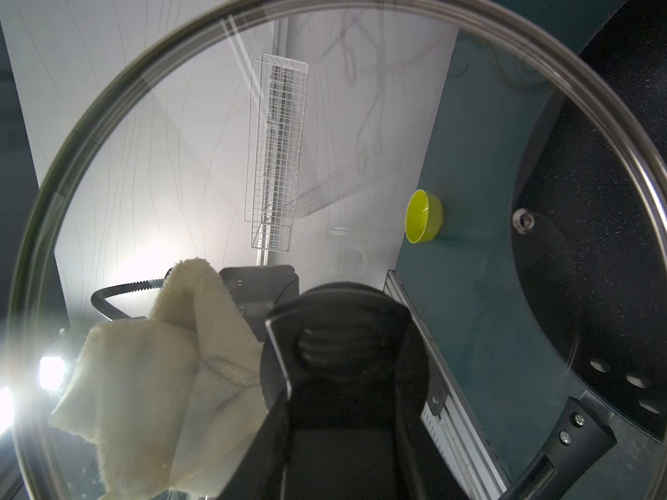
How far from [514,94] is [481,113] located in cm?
7.4

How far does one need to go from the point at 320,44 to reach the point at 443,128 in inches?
13.08

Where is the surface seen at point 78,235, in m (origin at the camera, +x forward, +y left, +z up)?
(0.723, 0.663, 0.035)

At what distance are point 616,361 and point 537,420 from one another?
0.156 m

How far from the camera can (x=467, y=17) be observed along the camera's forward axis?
12.1cm

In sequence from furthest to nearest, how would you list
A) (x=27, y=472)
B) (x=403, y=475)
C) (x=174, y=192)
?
(x=174, y=192), (x=27, y=472), (x=403, y=475)

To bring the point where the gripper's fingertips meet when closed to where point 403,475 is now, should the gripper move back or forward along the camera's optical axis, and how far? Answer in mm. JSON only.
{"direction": "back", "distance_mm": 23}

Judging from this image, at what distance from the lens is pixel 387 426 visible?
0.077m

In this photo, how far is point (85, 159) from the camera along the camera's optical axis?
12.6cm

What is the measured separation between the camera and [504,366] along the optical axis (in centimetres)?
40.3

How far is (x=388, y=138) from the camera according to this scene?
0.720m

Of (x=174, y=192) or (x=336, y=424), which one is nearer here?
(x=336, y=424)

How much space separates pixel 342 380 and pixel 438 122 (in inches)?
28.84

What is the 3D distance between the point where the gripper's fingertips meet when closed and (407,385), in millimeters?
27

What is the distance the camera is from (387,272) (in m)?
0.866

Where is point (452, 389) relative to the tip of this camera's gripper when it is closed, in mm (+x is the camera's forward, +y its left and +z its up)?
(415, -215, -186)

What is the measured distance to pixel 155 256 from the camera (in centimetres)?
76.2

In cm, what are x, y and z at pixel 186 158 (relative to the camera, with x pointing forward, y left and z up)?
(68.1, 36.0, 21.0)

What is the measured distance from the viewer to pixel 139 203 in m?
0.708

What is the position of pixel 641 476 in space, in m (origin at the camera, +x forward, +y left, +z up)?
(0.246, -0.267, -0.184)

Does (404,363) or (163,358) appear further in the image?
(163,358)

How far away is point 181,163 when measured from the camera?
68.4 cm

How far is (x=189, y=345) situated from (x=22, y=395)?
6.3cm

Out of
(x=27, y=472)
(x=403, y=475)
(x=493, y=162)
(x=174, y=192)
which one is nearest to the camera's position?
(x=403, y=475)

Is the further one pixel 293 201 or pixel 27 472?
pixel 293 201

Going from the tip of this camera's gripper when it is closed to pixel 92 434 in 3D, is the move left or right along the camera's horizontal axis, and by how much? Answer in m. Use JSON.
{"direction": "left", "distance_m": 0.109}

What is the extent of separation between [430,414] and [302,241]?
0.492 metres
